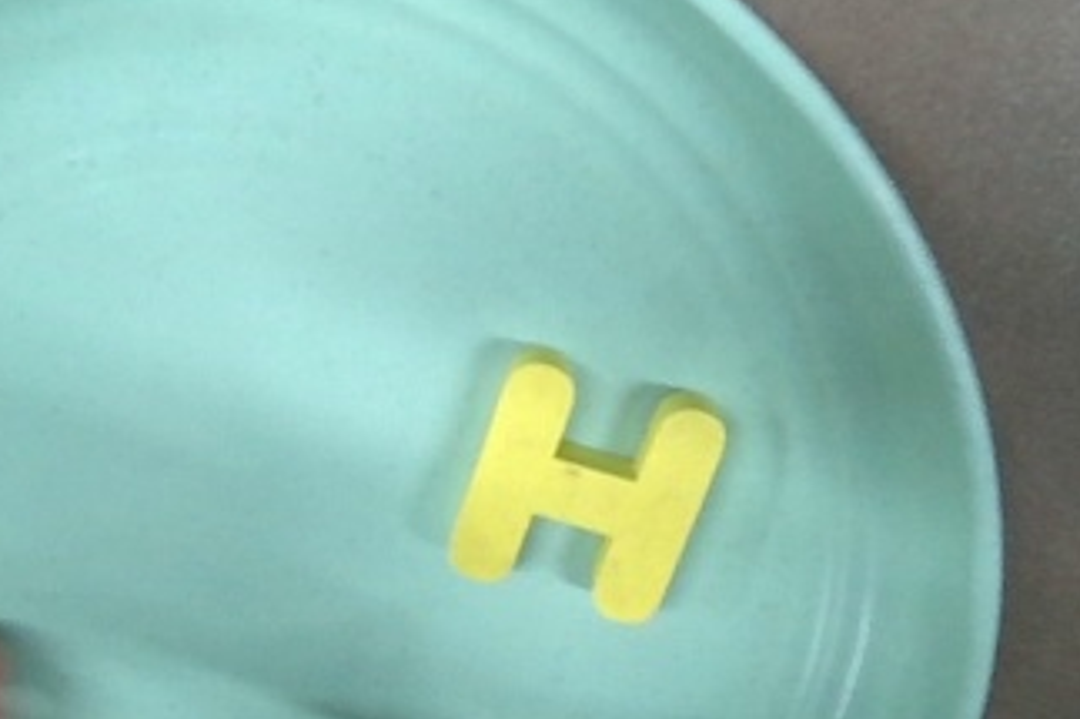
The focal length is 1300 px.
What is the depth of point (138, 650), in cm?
19.4
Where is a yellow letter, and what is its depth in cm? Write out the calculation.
Location: (640, 503)
Opposite edges: (483, 453), (692, 522)
Size in pixels = √((692 - 483)² + (522 - 453)²) = 220 px
True size ≈ 2.9 cm
Depth = focal length × true size / size in pixels = 1300 × 2.9 / 220 = 17.1 cm
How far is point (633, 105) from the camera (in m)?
0.15
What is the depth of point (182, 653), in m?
0.19
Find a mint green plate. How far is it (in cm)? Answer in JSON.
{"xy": [45, 219], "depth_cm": 17.2}
